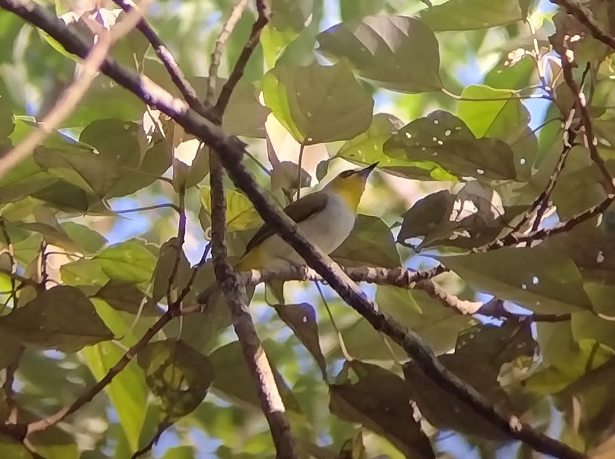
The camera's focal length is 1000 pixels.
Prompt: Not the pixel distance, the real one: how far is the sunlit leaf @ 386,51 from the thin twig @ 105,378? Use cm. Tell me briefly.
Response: Straight line: 19.7cm.

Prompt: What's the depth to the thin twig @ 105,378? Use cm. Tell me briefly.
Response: Around 41.3cm.

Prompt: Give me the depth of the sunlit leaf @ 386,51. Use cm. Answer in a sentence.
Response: Its depth is about 46.8cm.

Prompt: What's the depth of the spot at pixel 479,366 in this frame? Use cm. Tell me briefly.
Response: Looks like 42.1cm.

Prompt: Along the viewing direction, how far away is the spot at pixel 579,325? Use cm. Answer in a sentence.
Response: It's roughly 40.5cm from the lens.

